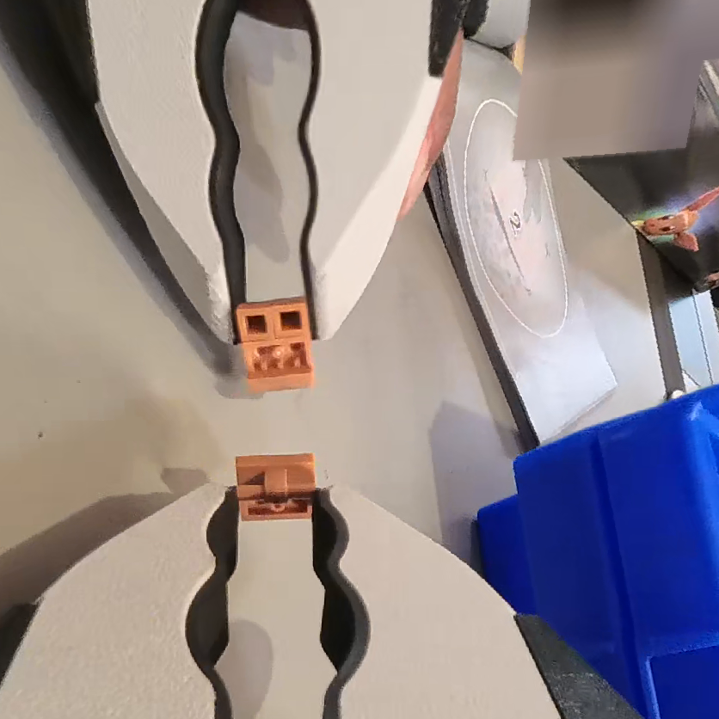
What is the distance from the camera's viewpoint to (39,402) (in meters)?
0.13

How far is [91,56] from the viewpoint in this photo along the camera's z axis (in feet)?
0.50

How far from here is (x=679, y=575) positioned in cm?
18.2

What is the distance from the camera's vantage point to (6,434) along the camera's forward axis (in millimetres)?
126

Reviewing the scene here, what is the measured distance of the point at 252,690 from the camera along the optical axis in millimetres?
144

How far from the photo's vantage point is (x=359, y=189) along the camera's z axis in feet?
0.51
